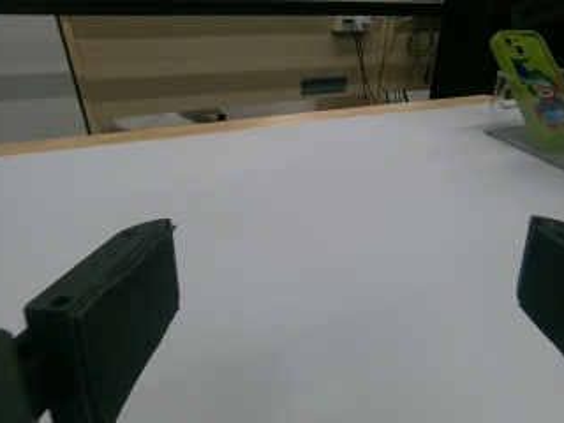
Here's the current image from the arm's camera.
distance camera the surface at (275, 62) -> 149.3 cm
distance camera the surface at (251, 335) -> 19.8 cm
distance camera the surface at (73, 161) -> 37.5 cm
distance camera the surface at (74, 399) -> 6.2 cm
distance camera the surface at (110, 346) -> 6.8 cm
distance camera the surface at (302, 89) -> 158.7 cm
